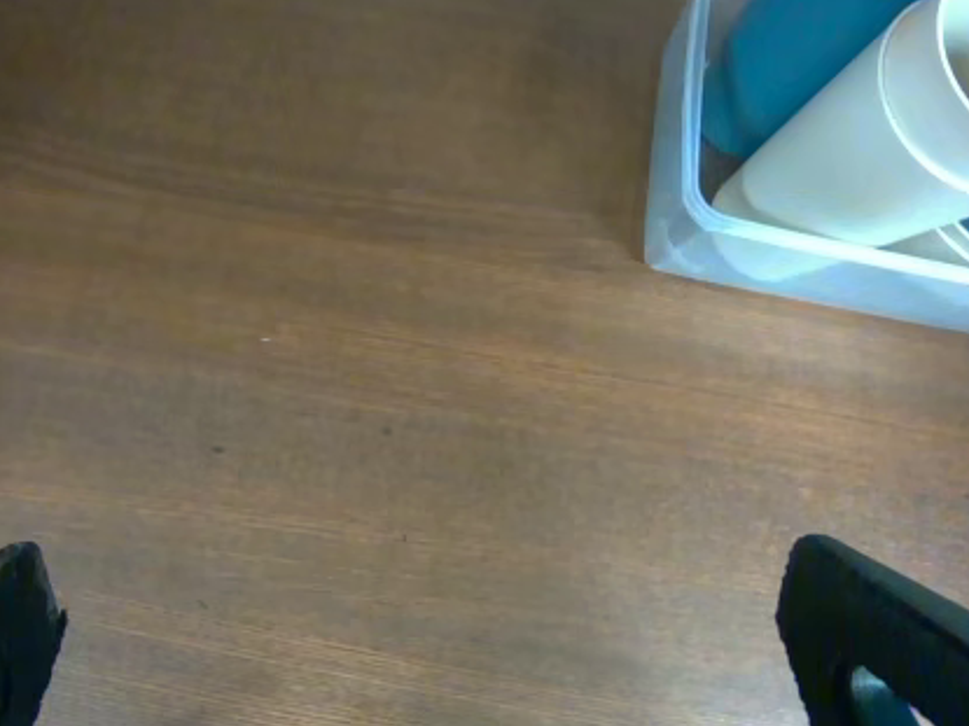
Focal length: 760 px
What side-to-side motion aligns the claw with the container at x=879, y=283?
Right: 24 cm
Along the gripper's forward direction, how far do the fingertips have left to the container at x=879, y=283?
29 cm
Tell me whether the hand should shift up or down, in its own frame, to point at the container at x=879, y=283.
Down
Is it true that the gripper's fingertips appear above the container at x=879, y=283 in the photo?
No
